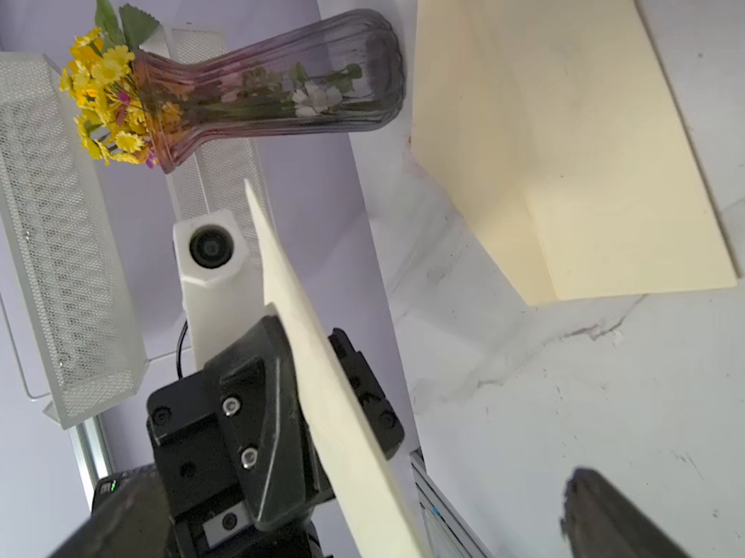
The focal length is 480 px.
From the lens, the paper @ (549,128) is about 26.4 cm away.
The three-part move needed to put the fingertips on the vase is 3.9 cm left, 1.1 cm up and 35.6 cm forward.
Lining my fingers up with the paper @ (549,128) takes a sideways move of 10.3 cm right.
